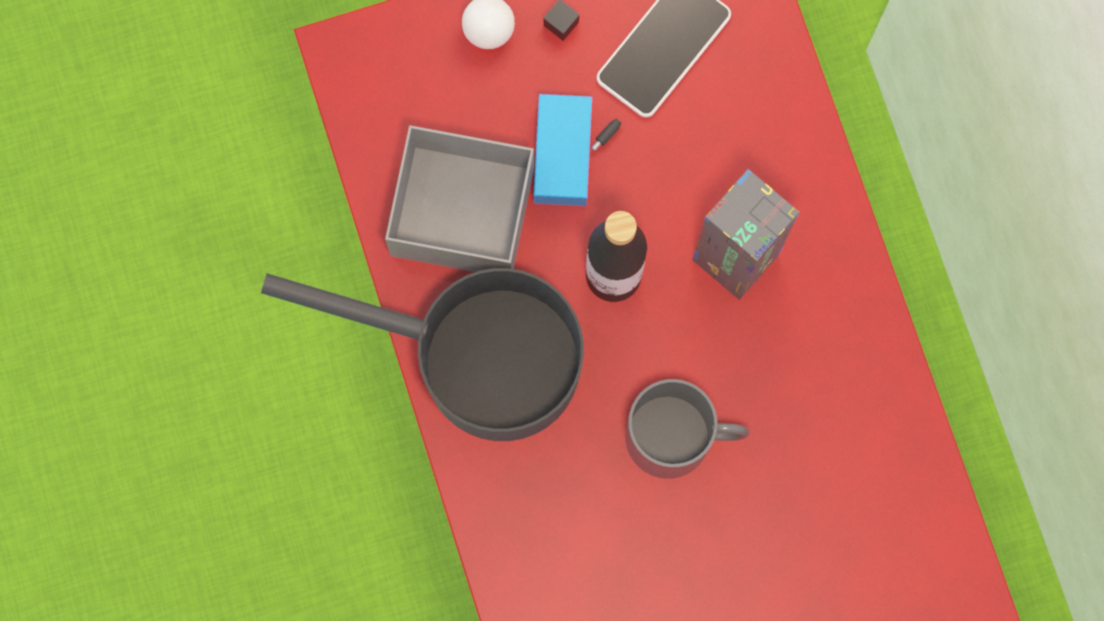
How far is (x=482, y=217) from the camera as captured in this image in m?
2.425

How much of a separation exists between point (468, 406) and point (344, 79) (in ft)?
1.264

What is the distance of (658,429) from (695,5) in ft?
1.541

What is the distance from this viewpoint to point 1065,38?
2465 millimetres

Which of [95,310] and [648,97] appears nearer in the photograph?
[648,97]

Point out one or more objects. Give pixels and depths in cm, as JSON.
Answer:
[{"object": "ball", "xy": [488, 23], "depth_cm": 241.1}, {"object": "plug", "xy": [607, 133], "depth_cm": 243.3}]

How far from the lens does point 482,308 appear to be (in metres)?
2.405

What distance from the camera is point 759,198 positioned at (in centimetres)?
222.3

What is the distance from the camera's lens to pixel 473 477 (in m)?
2.375

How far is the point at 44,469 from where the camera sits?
326.8cm

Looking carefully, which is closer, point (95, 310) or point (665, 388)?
point (665, 388)

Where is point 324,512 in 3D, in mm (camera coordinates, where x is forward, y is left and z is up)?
(3257, 328, -292)

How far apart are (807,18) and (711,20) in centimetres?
97.0

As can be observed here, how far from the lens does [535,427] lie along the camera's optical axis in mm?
2320

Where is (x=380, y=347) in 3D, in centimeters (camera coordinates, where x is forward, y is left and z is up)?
(330.3, 25.1, -5.4)

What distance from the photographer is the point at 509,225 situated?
7.950 feet

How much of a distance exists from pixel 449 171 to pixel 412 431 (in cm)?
91.1

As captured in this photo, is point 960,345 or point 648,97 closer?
point 648,97
